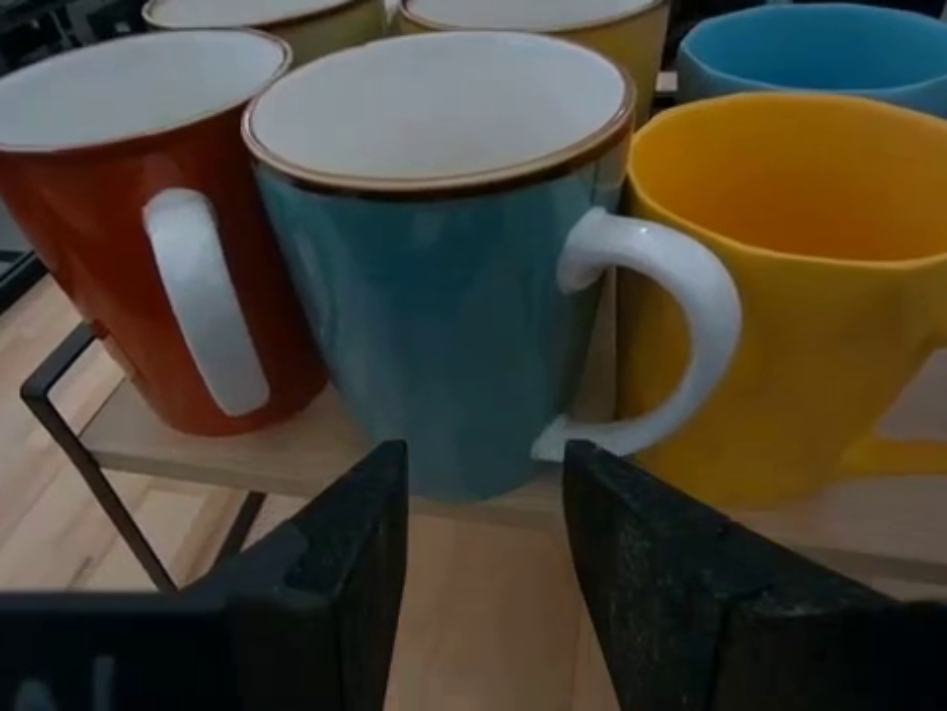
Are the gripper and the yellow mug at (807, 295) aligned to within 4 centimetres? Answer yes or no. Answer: No.
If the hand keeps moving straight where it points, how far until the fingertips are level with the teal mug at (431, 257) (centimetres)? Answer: About 4 centimetres.
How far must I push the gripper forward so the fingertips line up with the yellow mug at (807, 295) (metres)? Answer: I'd say 0.03 metres.
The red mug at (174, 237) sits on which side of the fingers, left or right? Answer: The answer is left.
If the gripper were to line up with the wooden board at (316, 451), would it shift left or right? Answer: Easy: left.
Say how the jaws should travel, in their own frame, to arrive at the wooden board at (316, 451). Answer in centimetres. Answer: Shift 5 centimetres left, 5 centimetres down and 11 centimetres forward.
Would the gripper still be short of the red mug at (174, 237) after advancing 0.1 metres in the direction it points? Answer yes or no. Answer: No.
